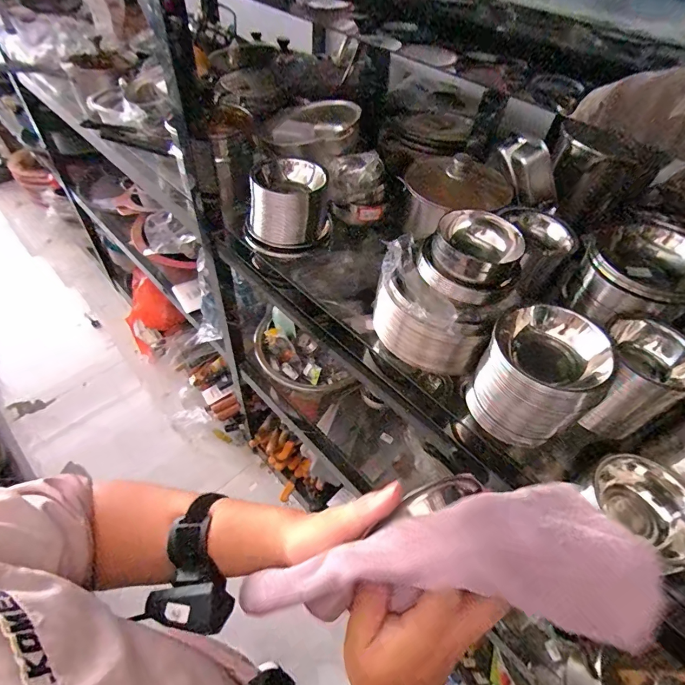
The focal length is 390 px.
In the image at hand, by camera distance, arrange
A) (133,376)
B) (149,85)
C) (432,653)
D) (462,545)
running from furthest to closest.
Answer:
(133,376) > (149,85) > (432,653) > (462,545)

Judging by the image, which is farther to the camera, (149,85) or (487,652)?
(487,652)

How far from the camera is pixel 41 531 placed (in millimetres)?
289

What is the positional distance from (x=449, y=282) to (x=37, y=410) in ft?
6.644

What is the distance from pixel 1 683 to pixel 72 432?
207.7cm

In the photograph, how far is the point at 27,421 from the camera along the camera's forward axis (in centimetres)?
181.5

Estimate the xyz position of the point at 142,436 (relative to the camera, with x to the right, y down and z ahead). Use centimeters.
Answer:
(-91.9, 43.0, 179.5)

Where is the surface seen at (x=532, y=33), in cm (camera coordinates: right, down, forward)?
(50.3, -81.8, 103.8)

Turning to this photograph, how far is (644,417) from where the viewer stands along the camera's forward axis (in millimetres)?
491

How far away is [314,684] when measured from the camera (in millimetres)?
1409

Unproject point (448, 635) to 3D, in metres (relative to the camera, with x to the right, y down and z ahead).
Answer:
(0.069, 0.191, 0.255)

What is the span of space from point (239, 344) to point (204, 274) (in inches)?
9.25

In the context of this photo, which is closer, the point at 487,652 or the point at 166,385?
the point at 487,652

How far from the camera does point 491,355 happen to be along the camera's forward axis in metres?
0.480

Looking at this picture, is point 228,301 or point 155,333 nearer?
point 228,301

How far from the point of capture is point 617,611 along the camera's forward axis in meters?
0.244

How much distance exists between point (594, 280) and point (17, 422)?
2.214 metres

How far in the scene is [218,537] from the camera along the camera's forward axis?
0.334 meters

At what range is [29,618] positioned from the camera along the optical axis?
0.717 feet

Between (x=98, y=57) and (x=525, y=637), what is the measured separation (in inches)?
74.27

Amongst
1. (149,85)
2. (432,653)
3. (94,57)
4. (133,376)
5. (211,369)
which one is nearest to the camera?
(432,653)

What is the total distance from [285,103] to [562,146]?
0.649 metres

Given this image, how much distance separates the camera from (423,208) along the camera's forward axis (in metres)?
0.788
